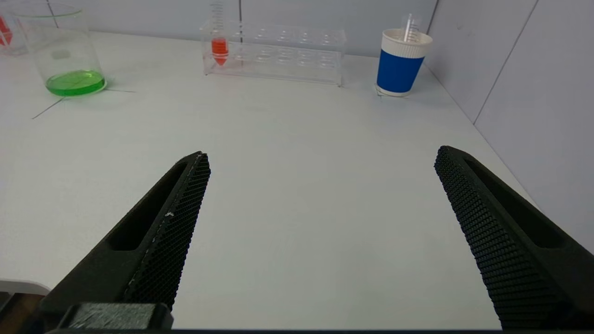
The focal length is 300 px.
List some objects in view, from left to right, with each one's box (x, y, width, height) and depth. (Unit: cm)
1. clear beaker: [9, 1, 97, 95]; 37.7 cm
2. clear test tube rack: [200, 20, 146, 66]; 59.6 cm
3. blue paper cup: [376, 29, 57, 67]; 46.0 cm

